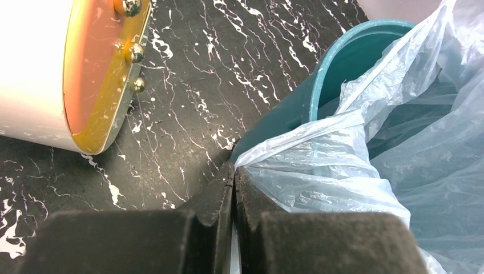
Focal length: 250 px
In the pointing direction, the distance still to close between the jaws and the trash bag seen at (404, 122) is 10 centimetres.
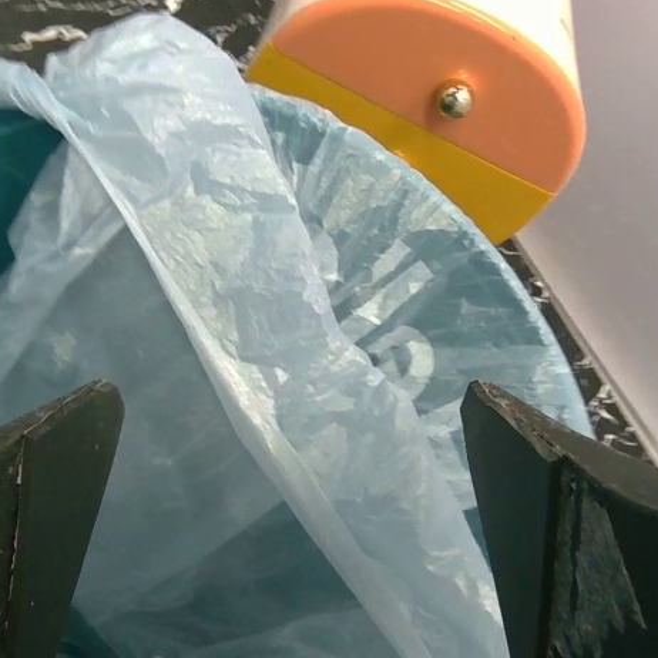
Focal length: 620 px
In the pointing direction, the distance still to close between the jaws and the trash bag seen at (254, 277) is 3 centimetres.
